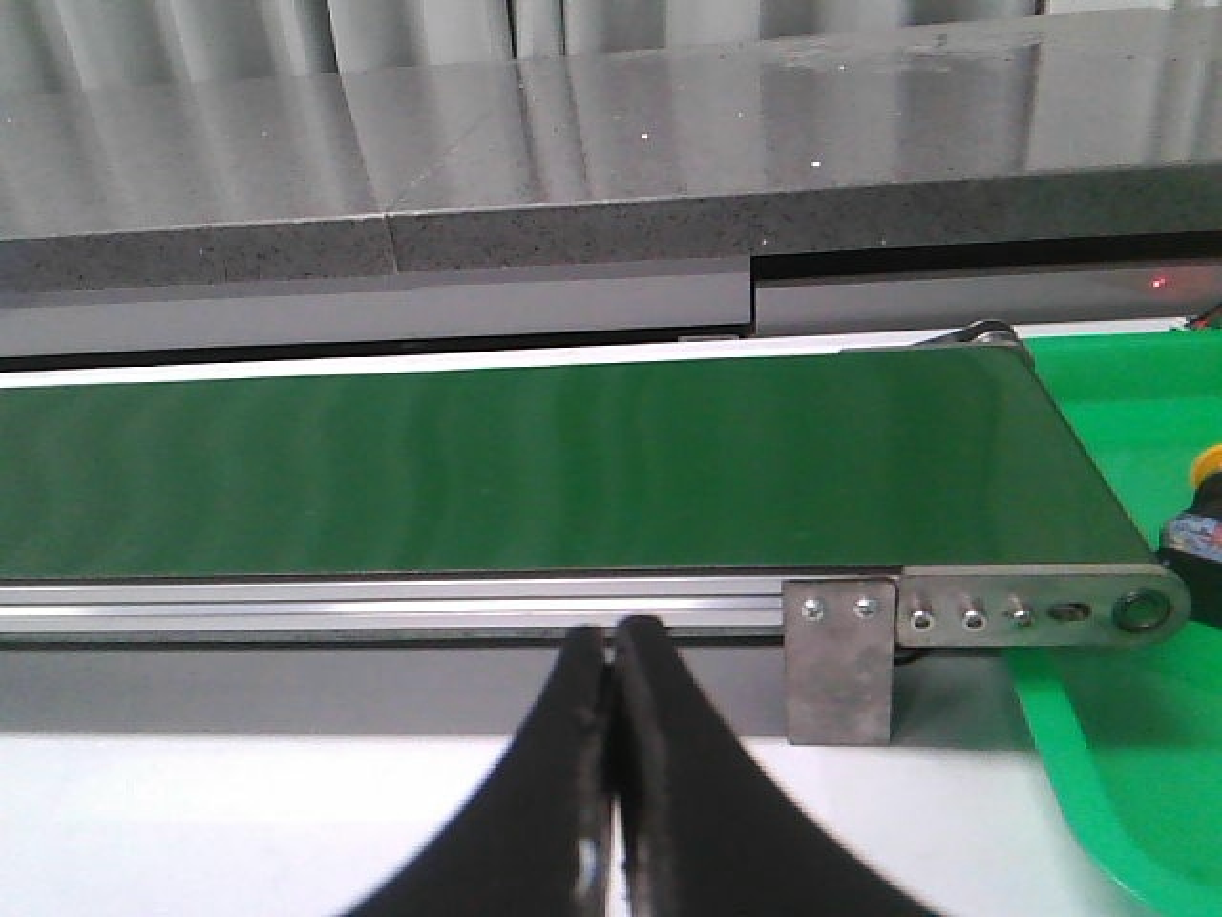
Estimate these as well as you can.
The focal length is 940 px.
How far should the jaws open to grab the metal bracket, in cm? -> roughly 3.3 cm
Need depth of the green tray from the camera. Answer in cm. -> roughly 30.5 cm
Compute the depth of the metal bracket in camera coordinates. Answer in cm. -> roughly 30.2 cm
depth of the button
Answer in cm. -> roughly 39.4 cm
